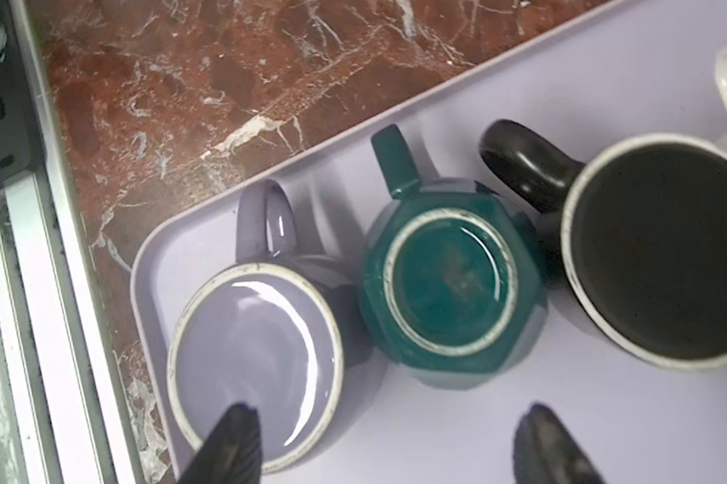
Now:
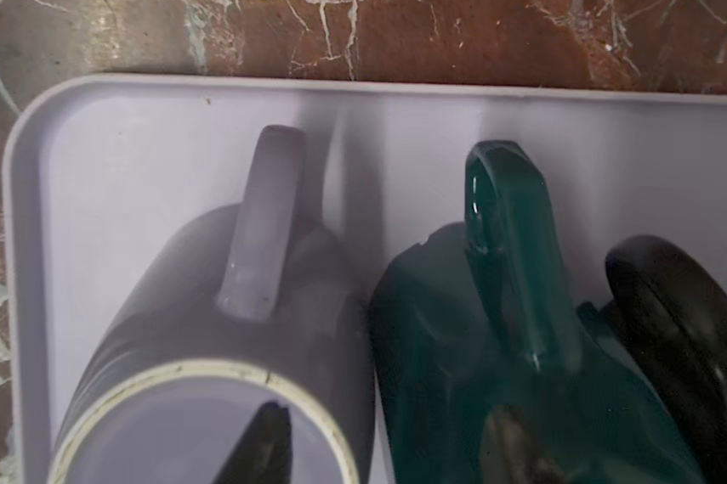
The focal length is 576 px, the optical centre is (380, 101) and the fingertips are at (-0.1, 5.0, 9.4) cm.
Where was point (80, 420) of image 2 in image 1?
[175, 334]
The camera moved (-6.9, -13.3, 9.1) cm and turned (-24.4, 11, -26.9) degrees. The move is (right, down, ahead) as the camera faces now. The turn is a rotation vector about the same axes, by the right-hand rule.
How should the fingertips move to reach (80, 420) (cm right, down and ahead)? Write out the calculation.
Same point in image 1: (175, 334)
Lens distortion: small
With the camera's turn undone = (175, 334) rotated by (24.4, -11, 26.9) degrees = (21, -55)
Disparity in y = -55 - 420 = -475 px
Pixels from centre = -55 - 101 = -156 px
Depth = (focal length * move down - pixels from centre * move ahead) / disparity = (576 * (-13.3) - (-156) * 9.1) / (-475) = (-7660.8 - (-1419.6)) / (-475) = -6241.2 / (-475) = 13.1 cm
Right of the camera ≈ -6.8 cm
Down from the camera ≈ 6.8 cm
Offset = (right, down, depth) - fingertips = (-6.8, 6.8, 13.1) - (-0.1, 5.0, 9.4) = (-6.7, 1.8, 3.7) cm
Between the fingers? no
